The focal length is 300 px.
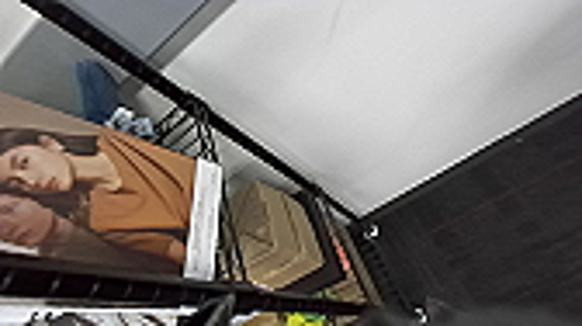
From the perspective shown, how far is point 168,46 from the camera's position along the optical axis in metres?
0.41

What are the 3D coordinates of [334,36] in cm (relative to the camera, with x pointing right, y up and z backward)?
(7.6, 19.0, -44.3)

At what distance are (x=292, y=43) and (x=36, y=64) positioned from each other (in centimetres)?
32.9

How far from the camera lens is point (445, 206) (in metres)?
1.11

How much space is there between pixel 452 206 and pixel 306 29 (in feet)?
3.15

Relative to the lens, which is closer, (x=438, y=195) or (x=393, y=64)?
(x=393, y=64)

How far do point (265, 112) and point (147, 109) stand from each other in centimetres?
18.6

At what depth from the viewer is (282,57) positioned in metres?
0.45

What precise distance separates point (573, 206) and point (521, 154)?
0.699 ft

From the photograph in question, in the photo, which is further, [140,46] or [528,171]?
[528,171]

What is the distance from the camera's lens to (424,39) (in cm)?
48.6

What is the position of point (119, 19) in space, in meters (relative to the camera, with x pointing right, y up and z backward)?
(-0.200, 0.180, -0.369)

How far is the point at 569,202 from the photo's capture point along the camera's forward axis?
960 millimetres

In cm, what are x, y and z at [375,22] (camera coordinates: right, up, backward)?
(13.7, 21.0, -44.1)

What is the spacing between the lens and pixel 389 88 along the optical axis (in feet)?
1.79

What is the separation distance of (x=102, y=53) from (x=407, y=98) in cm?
50.4

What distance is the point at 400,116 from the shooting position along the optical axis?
0.61 meters

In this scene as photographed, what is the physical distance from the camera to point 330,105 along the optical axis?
1.781 feet

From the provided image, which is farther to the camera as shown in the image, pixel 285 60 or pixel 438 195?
pixel 438 195

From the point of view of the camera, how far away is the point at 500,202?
104.1cm

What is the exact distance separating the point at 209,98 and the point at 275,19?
0.15 meters
